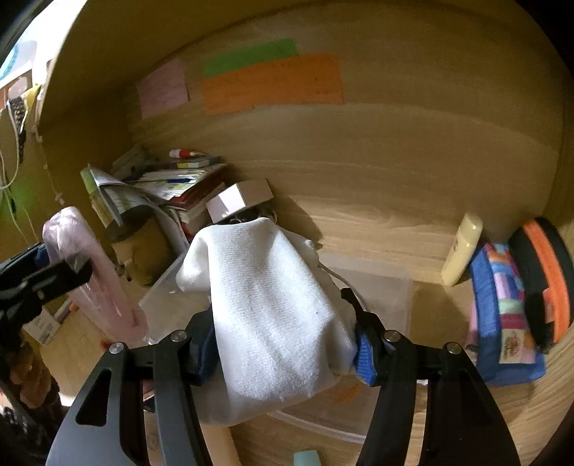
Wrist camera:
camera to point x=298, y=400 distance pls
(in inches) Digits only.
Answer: 2.6
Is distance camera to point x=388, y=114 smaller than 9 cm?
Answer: Nope.
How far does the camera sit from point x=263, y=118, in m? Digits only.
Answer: 0.267
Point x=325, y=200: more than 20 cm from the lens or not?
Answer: Yep.
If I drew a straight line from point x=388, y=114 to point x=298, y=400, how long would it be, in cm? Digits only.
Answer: 26.6
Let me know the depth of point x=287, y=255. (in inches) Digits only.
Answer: 3.8
